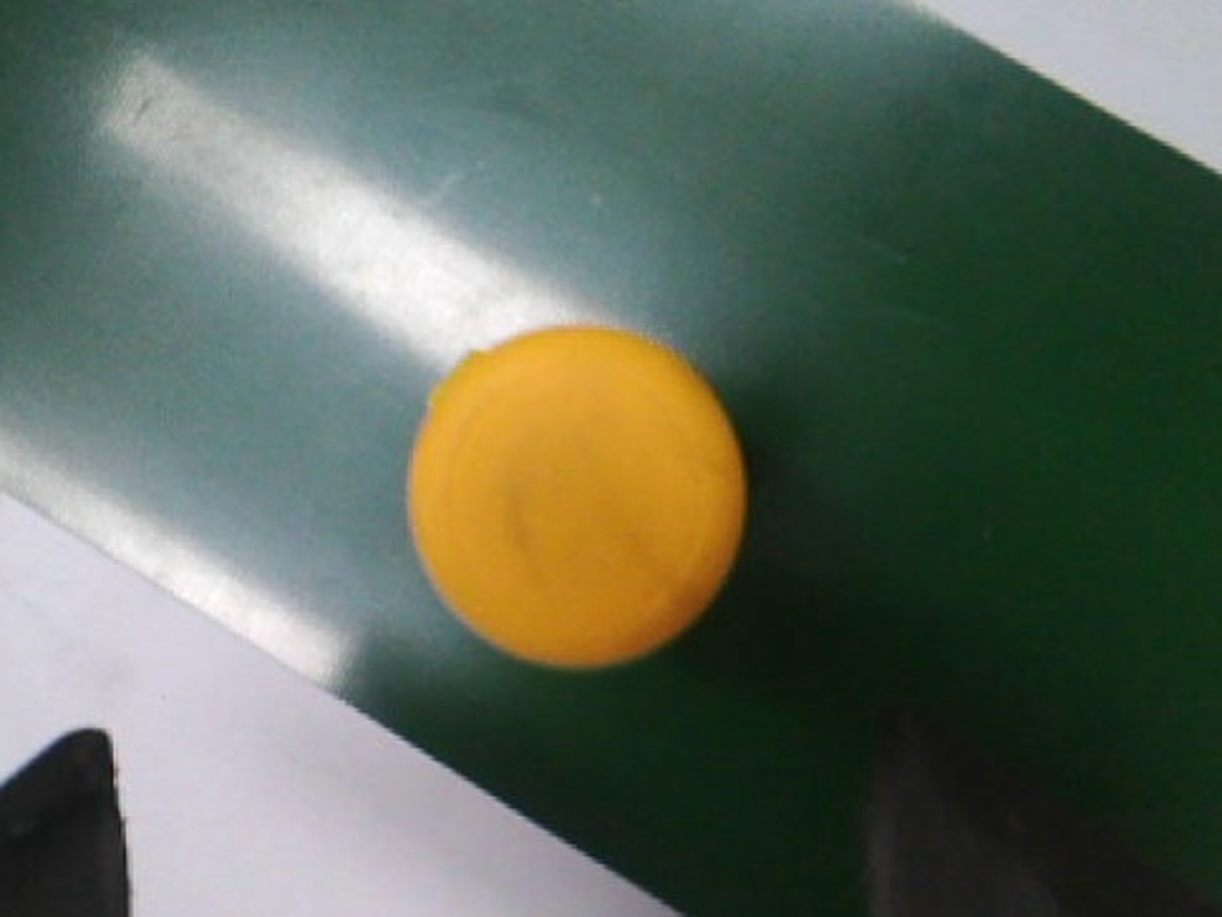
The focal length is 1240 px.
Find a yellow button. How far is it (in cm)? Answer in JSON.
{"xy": [573, 495], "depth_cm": 15.5}
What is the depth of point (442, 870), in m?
0.288
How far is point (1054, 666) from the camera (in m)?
0.205
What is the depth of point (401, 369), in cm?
21.3
